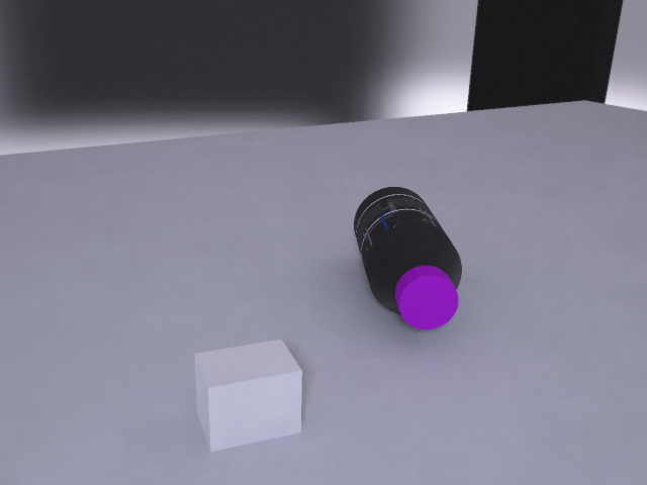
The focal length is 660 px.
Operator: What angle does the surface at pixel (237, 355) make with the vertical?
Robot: 90°
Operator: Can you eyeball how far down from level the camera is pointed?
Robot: 21°
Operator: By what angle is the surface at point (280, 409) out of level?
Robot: 90°
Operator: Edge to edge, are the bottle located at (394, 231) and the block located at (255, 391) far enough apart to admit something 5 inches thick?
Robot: No
